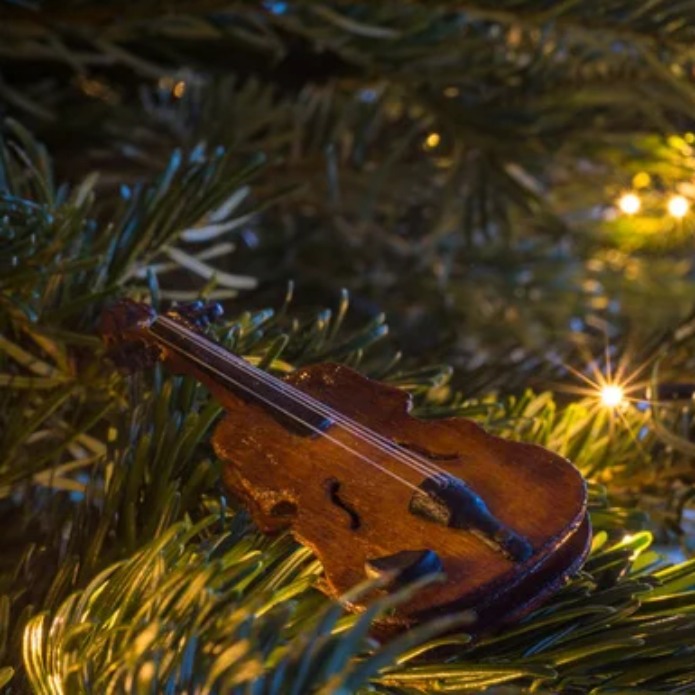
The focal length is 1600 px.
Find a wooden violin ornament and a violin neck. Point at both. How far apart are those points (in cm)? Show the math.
Wooden violin ornament: pixel (376, 477), depth ≈ 28.5 cm
Violin neck: pixel (233, 376), depth ≈ 29.3 cm
Offset across the image ≈ 3.2 cm
Depth offset = 29.3 − 28.5 = 0.8 cm
Total distance = √(offset across the image² + depth offset²) = √(3.2² + 0.8²) = 3.3 cm
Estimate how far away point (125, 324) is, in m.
0.303
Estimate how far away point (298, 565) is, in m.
0.281
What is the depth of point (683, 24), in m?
0.433
